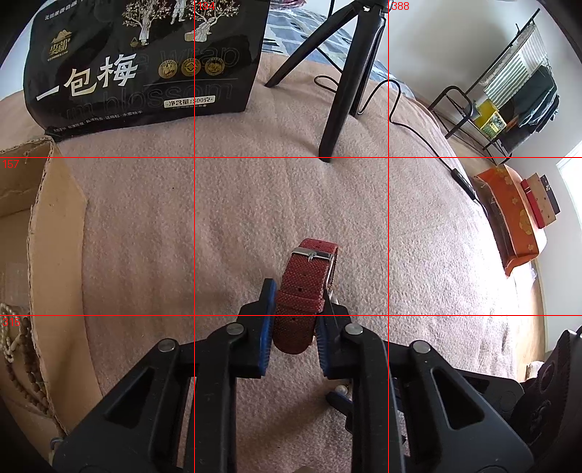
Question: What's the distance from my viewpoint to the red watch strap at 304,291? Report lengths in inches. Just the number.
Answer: 3.7

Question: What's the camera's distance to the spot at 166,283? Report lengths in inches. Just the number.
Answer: 4.6

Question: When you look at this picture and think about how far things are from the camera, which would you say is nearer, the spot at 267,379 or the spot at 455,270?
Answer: spot at 267,379

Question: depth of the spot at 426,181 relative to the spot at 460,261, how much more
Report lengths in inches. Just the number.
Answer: 1.8

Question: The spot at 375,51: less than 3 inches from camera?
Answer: nope

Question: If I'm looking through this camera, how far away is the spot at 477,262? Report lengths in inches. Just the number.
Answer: 9.2

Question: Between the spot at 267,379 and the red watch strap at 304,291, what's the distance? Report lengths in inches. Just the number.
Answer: 2.7

